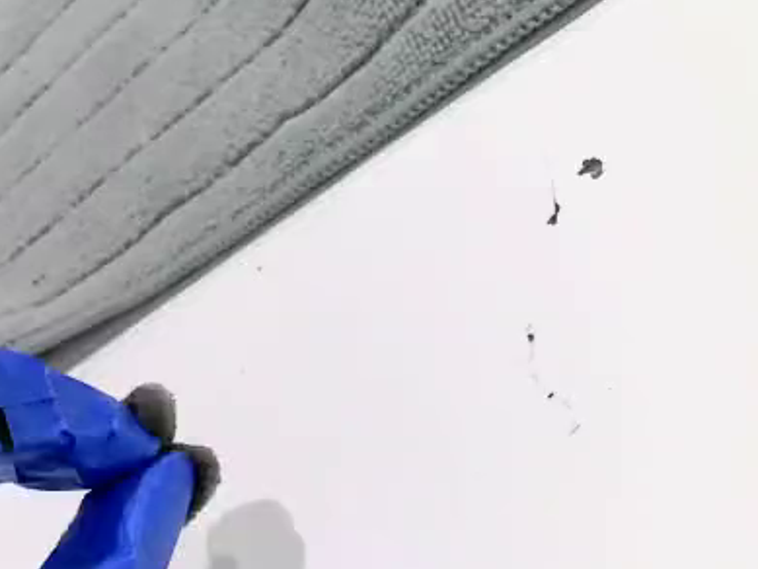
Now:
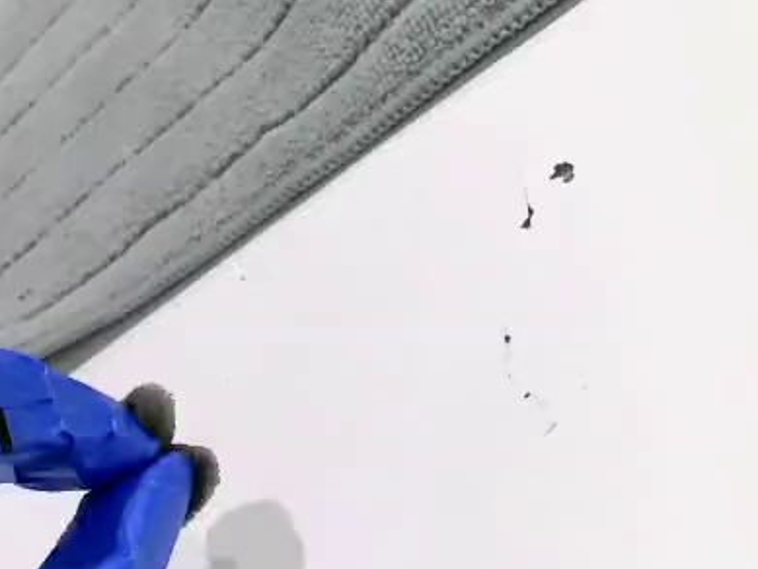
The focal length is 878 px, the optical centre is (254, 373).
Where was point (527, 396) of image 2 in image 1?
[550, 396]
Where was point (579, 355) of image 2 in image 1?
[604, 355]
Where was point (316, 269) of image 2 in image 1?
[335, 261]
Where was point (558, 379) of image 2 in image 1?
[581, 378]
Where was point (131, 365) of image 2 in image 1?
[144, 354]
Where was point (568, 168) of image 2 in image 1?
[596, 164]
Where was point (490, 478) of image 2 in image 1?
[509, 477]
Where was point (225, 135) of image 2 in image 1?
[243, 122]
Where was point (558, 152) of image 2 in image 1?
[586, 146]
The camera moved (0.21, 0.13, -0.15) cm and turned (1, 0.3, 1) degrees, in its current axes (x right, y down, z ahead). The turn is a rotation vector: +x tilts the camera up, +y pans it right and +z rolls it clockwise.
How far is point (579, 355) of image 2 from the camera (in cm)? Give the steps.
Same point in image 1: (604, 355)
Lens distortion: small
With the camera's turn undone = (604, 355) rotated by (-1, -0.3, -1) degrees = (598, 364)
Parallax in x = 598 − 579 = 19 px
Pixels from centre = 598 − 254 = 344 px
Depth = (focal length × move right − pixels from centre × move ahead) ÷ parallax = (878 × 0.21 − 344 × (-0.15)) ÷ 19 = (184.38 − (-51.6)) ÷ 19 = 235.98 ÷ 19 = 12.4 cm
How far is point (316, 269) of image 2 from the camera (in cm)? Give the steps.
Same point in image 1: (335, 261)
Lens distortion: small
With the camera's turn undone = (335, 261) rotated by (-1, -0.3, -1) degrees = (328, 275)
Parallax in x = 328 − 316 = 12 px
Pixels from centre = 328 − 254 = 74 px
Depth = (focal length × move right − pixels from centre × move ahead) ÷ parallax = (878 × 0.21 − 74 × (-0.15)) ÷ 12 = (184.38 − (-11.1)) ÷ 12 = 195.48 ÷ 12 = 16.3 cm
